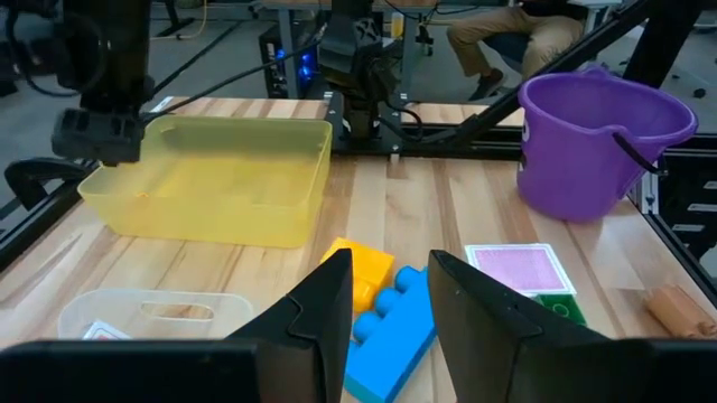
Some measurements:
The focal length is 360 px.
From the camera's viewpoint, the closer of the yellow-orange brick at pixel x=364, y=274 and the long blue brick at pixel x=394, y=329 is the long blue brick.
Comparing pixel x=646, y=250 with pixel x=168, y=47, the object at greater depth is pixel x=168, y=47.
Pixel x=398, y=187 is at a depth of 19.4 inches.
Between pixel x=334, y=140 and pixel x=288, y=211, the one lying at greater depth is pixel x=334, y=140.
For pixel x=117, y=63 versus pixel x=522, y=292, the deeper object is pixel x=522, y=292.
